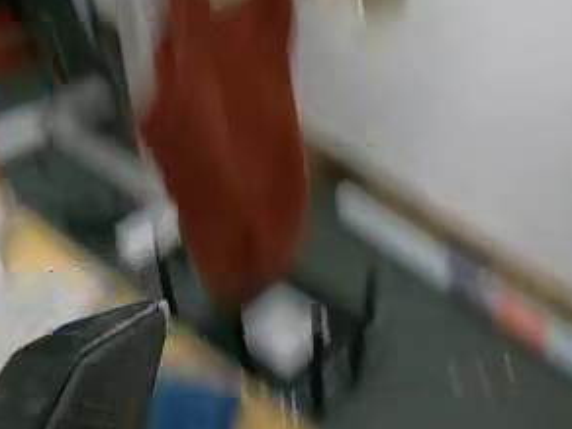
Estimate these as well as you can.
- Guess how far point (132, 351) is from the lens. (Unit: centimeters)
- around 9.5 cm
- How far from the camera would you say point (85, 388) is? (Unit: centimeters)
- around 7.9 cm
- distance from point (24, 277) to point (85, 388)? (Unit: centimeters)
- around 34.7 cm
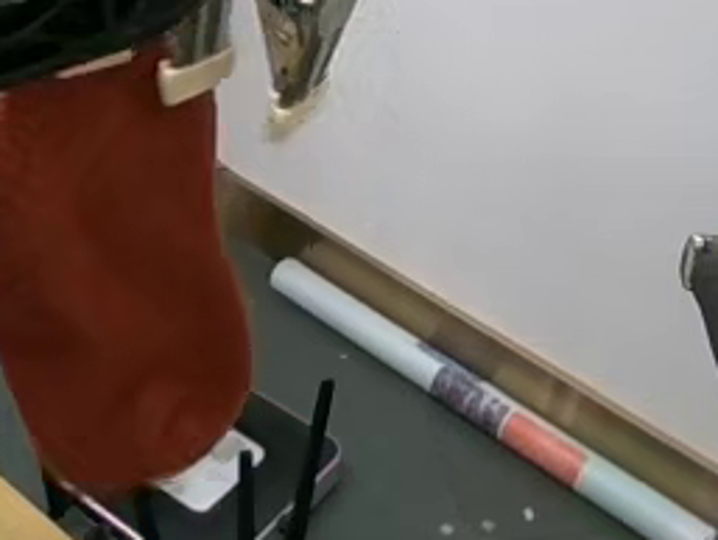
- Guess how far point (515, 342) is from the lens. (Unit: centimeters)
- around 123.8 cm
- How far from the camera would you say point (585, 471) is? (Unit: centimeters)
- around 117.1 cm
- distance from point (515, 342) to point (275, 26)? (Unit: centimeters)
- around 104.1 cm
